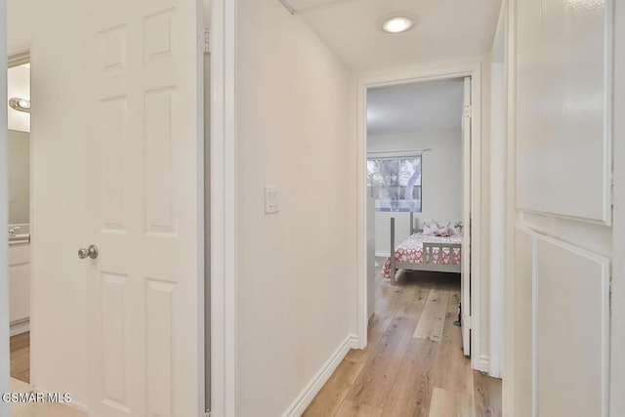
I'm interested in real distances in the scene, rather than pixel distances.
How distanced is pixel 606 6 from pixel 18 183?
4.06 meters

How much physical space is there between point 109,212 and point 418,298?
137 inches

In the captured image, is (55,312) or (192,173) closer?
(192,173)

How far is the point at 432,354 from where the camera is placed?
8.18ft

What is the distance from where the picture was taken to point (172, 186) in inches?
52.6

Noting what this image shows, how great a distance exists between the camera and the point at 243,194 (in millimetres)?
1365

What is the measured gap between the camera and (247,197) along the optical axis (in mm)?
1393

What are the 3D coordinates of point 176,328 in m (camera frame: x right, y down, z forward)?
(-0.56, 0.50, 1.34)

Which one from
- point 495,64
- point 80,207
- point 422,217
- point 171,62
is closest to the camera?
point 171,62

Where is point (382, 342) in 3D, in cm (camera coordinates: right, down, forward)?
(59, 113, 273)

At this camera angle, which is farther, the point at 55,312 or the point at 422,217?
the point at 422,217

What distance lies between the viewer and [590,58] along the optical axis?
1.70 ft

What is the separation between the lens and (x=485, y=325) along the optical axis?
2.26 metres

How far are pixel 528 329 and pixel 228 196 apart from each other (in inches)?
43.5

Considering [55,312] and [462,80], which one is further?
[462,80]

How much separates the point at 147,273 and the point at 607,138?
152 centimetres

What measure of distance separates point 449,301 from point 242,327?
3167 mm

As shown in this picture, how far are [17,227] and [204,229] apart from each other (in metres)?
2.74

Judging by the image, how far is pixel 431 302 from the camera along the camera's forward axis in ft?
12.4

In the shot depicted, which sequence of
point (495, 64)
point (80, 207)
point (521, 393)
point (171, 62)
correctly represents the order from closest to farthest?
point (521, 393), point (171, 62), point (80, 207), point (495, 64)

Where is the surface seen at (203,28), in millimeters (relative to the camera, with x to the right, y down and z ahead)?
(-442, -730, 1316)

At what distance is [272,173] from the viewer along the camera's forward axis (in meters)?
1.57

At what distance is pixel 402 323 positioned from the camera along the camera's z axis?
10.3 feet
